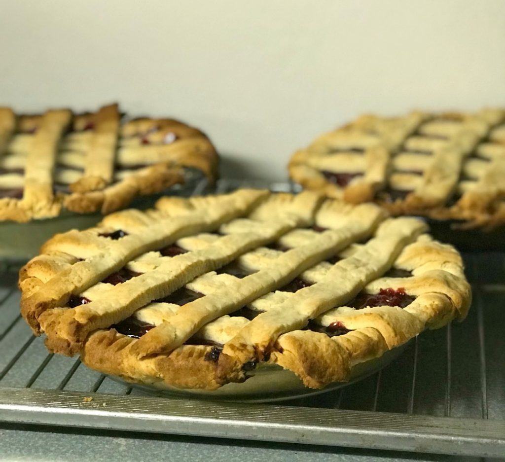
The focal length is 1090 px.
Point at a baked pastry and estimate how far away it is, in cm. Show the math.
Location: (240, 289)
Edges: (22, 298), (464, 280)
Apparent size = sqrt((464 - 22)^2 + (298 - 280)^2) = 442 px
True size ≈ 24.5 cm
Depth = focal length * true size / apparent size = 1090 * 24.5 / 442 = 60.4 cm
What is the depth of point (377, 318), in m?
0.564
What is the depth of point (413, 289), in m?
0.611
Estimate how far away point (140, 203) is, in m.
0.752
